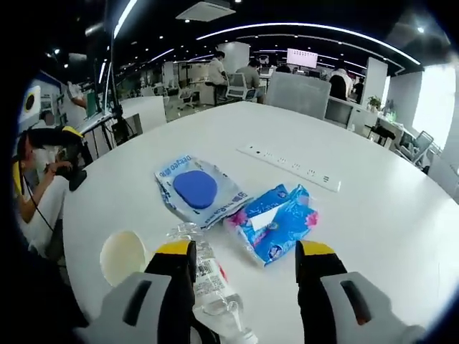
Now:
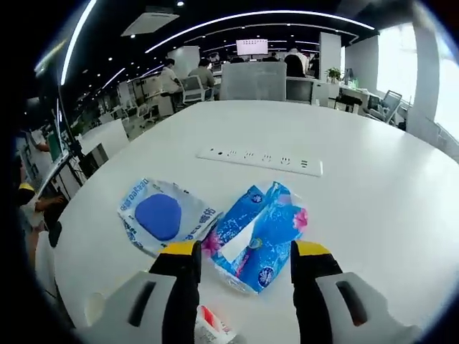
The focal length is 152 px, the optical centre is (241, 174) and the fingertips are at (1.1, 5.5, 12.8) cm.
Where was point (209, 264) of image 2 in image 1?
[236, 231]
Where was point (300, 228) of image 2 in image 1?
[310, 226]
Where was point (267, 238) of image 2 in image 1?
[283, 225]
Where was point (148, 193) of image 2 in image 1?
[189, 168]
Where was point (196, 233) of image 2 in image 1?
[228, 208]
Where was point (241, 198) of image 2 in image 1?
[269, 191]
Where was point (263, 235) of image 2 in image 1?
[281, 221]
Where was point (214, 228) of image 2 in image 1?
[244, 208]
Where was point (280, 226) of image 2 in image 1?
[296, 220]
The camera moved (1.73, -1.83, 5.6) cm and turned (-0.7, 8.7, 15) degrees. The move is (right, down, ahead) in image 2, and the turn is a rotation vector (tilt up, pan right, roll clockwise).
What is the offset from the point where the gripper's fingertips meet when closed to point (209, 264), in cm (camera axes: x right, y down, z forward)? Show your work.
Match in image 1: (236, 231)
Lens distortion: too large to triangulate
Estimated depth ~ 17.6 cm
Right of the camera ~ -4.3 cm
Down from the camera ~ 12.2 cm
Offset = (right, down, depth) - fingertips = (-4.3, 12.2, 17.6) - (1.1, 5.5, 12.8) = (-5.4, 6.7, 4.8) cm
Between the fingers? no
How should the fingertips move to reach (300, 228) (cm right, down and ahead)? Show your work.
Match in image 1: (310, 226)
Lens distortion: too large to triangulate
Estimated depth ~ 17.9 cm
Right of the camera ~ 7.7 cm
Down from the camera ~ 7.1 cm
Offset = (right, down, depth) - fingertips = (7.7, 7.1, 17.9) - (1.1, 5.5, 12.8) = (6.6, 1.6, 5.1) cm
Between the fingers? no
